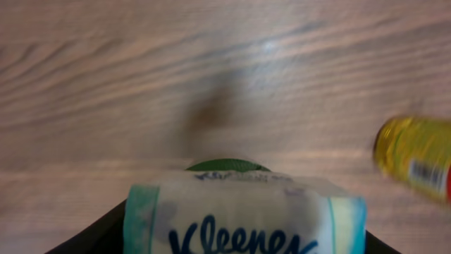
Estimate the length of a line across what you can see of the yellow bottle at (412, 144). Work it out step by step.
True size ≈ 6.1 cm
Edge pixels: (412, 117), (412, 186)
Size in pixels = 186 - 117 = 69 px
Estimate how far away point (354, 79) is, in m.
0.216
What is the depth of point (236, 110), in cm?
22.3
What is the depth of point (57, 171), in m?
0.236
